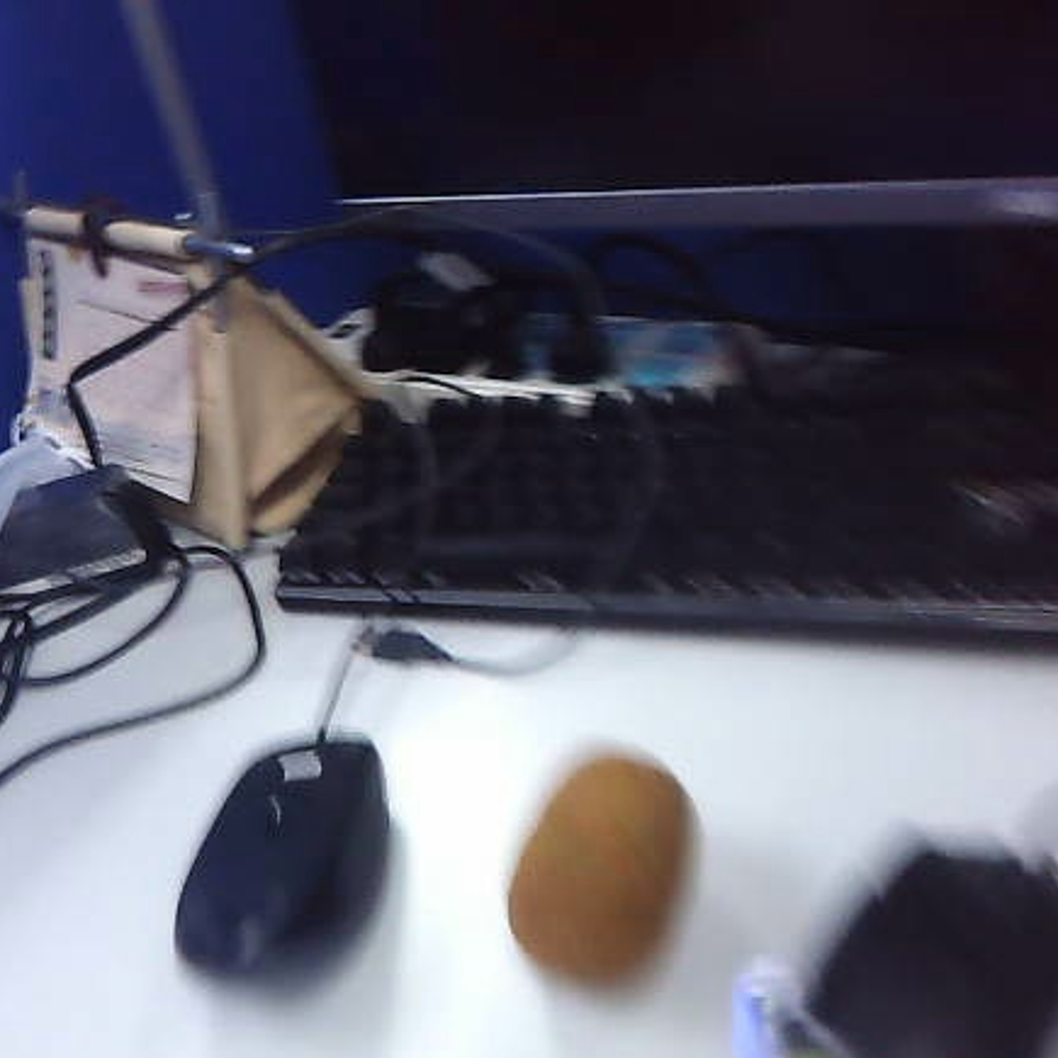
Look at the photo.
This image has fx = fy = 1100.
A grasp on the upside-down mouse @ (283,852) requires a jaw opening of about 0.062 m.
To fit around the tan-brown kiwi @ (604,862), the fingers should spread 0.048 m.
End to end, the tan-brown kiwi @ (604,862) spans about 0.068 m.
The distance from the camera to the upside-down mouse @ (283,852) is 0.353 m.
